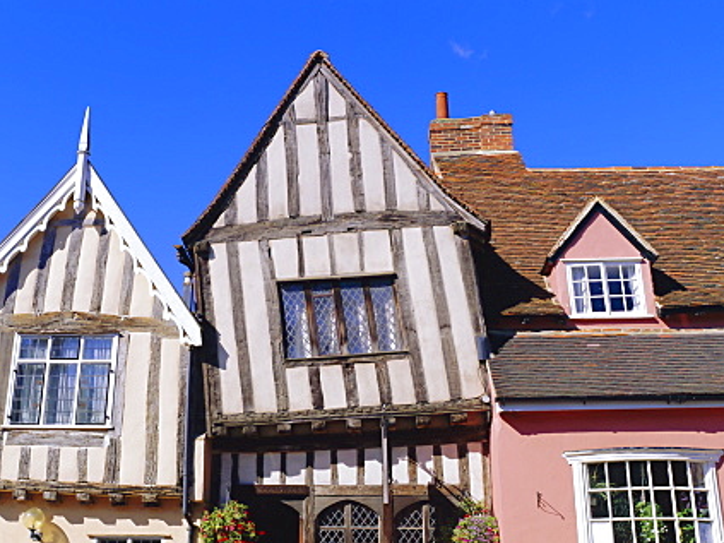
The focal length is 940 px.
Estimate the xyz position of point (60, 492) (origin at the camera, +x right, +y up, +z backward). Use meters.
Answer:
(-3.64, -2.66, -11.06)

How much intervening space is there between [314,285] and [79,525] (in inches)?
164

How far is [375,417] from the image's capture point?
11.2m

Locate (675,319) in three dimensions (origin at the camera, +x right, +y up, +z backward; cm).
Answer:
(408, -63, -1277)

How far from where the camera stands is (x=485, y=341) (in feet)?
38.0

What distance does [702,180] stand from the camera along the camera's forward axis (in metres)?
16.3

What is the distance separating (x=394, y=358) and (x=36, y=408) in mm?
4555

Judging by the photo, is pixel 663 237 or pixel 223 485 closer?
pixel 223 485

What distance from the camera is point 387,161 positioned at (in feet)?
41.9

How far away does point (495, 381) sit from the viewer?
1111 centimetres

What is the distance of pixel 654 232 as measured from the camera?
1460 cm

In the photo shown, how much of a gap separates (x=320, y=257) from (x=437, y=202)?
170 cm

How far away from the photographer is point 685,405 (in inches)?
431

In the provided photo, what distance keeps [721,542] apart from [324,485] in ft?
14.5

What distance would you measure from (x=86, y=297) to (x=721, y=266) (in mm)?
8807

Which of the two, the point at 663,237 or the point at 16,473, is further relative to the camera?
the point at 663,237

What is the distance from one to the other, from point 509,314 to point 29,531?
6.63m

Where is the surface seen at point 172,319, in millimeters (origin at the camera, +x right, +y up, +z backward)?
(-2419, -607, -11760)

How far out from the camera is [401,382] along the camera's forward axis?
11462 mm

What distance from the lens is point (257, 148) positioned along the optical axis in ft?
42.1
